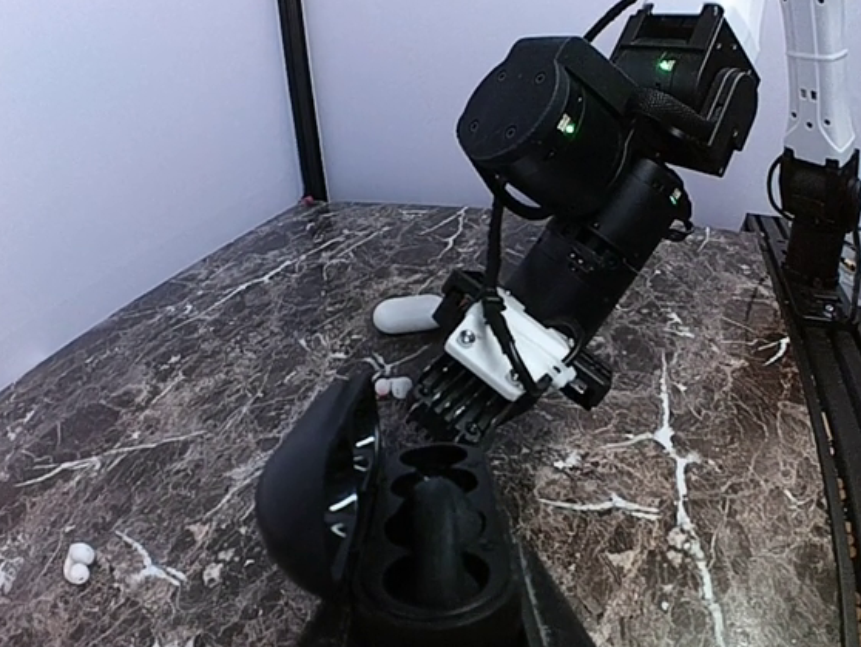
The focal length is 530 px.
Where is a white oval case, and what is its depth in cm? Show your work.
Location: (409, 315)
Edge pixels: (405, 297), (408, 334)
Size in pixels = √((408 − 405)² + (334 − 297)²) = 37 px
Actual size ≈ 3.3 cm
Depth = focal length × actual size / size in pixels = 530 × 3.3 / 37 = 47.3 cm
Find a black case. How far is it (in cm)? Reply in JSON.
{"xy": [420, 541], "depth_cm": 7.0}
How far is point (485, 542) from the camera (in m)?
0.07
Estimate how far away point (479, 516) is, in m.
0.08
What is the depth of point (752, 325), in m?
0.42
